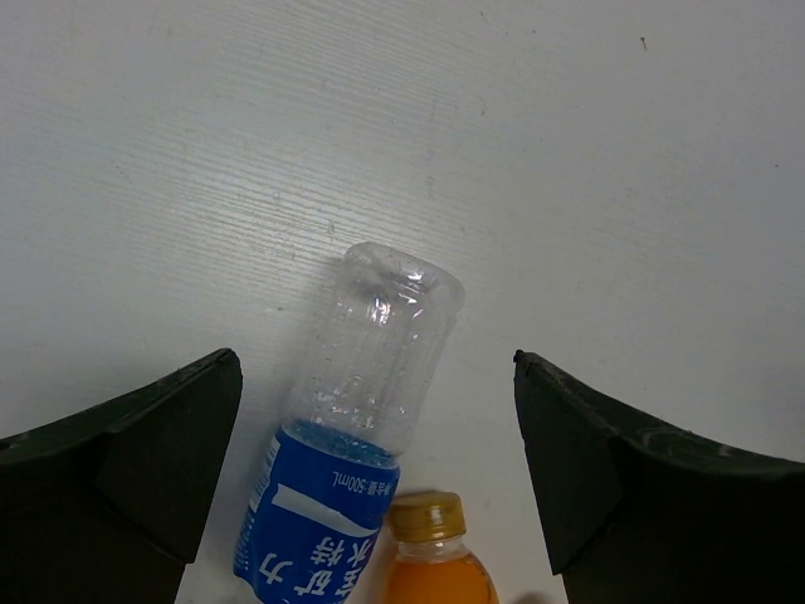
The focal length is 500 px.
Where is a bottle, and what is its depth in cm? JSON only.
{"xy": [320, 502], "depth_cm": 20.7}
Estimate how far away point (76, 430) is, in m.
0.084
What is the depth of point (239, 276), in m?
0.256
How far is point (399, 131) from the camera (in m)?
0.283
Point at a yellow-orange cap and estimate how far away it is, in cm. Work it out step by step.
Position in the image: (423, 516)
Edges: (390, 522), (461, 512)
Apparent size = √((461 - 390)² + (522 - 512)²) = 72 px
Physical size ≈ 3.8 cm
Depth = focal length × physical size / apparent size = 500 × 3.8 / 72 = 26.4 cm
